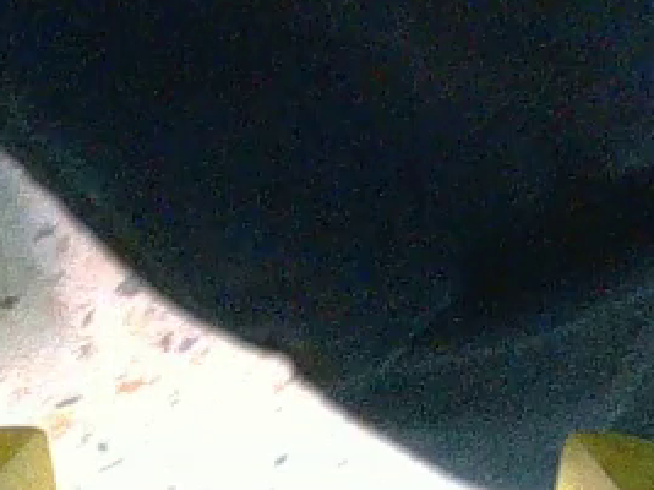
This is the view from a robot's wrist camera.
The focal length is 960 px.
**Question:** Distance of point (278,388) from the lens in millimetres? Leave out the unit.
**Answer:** 126

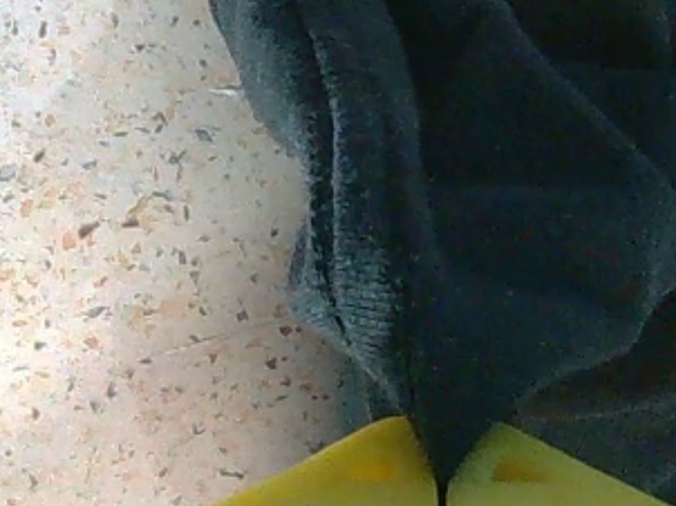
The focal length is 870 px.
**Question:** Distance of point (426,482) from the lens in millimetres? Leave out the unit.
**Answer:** 79

